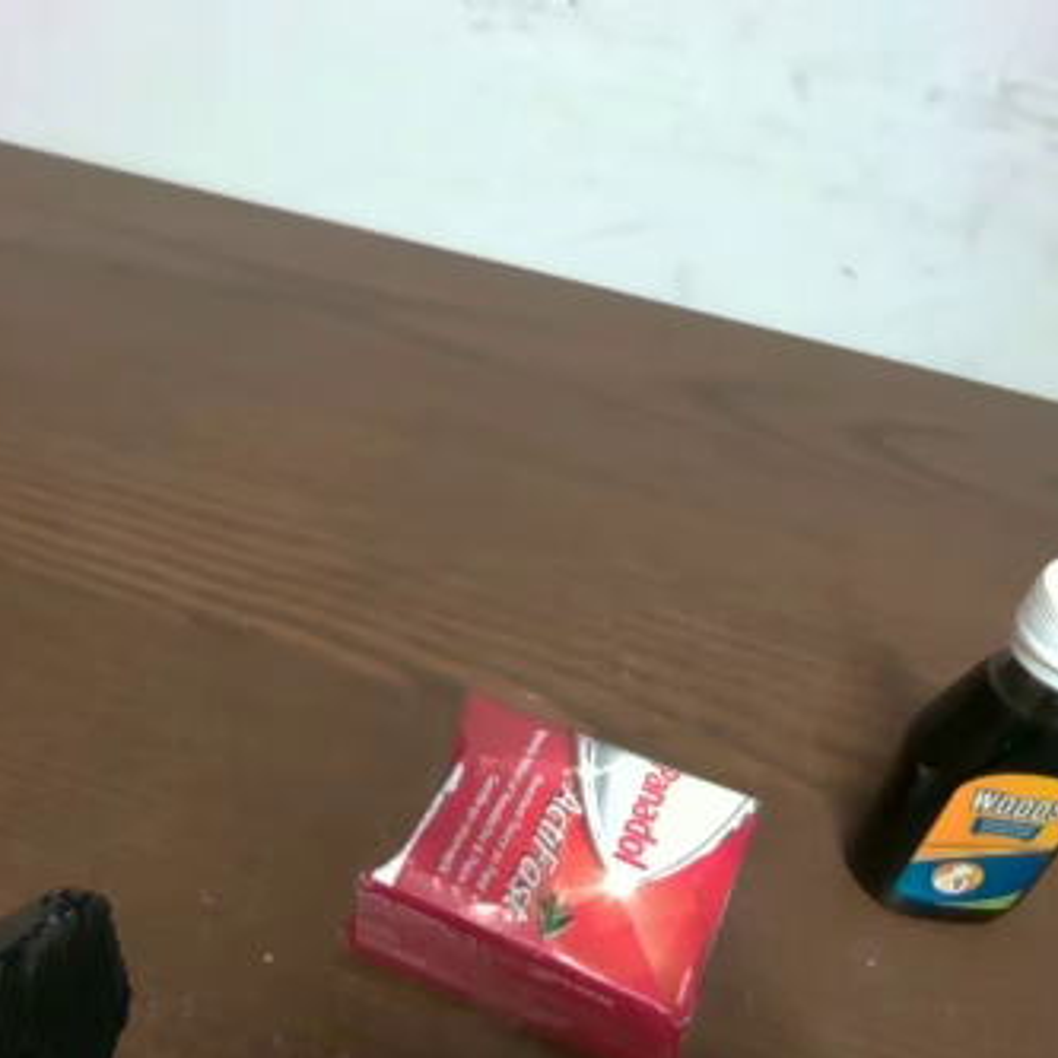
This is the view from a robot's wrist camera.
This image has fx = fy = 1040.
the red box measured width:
7 cm
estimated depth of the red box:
25 cm
